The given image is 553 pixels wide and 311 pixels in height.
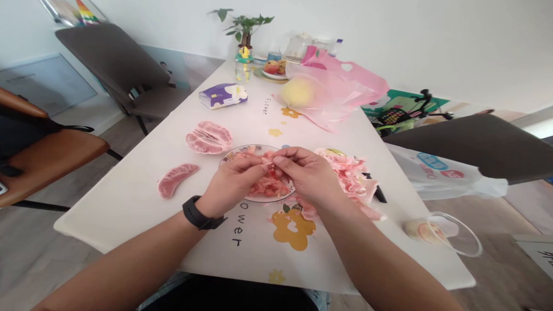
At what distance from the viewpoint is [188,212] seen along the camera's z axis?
18.9 centimetres

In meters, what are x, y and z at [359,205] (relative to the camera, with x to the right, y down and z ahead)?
(0.192, 0.156, 0.388)

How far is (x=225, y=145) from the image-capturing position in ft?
1.171

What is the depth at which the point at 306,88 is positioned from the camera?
0.520m

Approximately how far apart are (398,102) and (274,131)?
1507 millimetres

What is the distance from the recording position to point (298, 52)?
885 mm

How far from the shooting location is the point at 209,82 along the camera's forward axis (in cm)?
65.3

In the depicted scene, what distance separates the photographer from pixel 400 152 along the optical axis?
821 millimetres

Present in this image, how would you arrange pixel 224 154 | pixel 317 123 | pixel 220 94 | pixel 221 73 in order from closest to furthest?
pixel 224 154 < pixel 220 94 < pixel 317 123 < pixel 221 73

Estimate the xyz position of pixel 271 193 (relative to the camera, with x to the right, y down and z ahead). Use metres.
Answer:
(-0.012, 0.114, 0.331)

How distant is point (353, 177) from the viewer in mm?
381

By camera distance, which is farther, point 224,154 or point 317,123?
point 317,123

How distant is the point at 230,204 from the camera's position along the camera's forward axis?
0.663ft

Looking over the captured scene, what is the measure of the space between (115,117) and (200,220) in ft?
5.947

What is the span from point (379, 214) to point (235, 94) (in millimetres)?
633

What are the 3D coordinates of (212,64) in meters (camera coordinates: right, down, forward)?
(-0.449, -0.855, 0.938)

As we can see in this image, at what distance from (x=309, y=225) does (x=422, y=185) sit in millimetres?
608

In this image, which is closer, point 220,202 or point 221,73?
point 220,202

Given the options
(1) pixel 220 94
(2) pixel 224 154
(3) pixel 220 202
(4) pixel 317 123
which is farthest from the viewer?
(4) pixel 317 123

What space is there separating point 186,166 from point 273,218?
25.4 cm

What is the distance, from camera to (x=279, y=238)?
0.300 m

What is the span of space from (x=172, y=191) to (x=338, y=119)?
58.4 cm

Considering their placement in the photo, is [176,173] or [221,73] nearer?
[176,173]
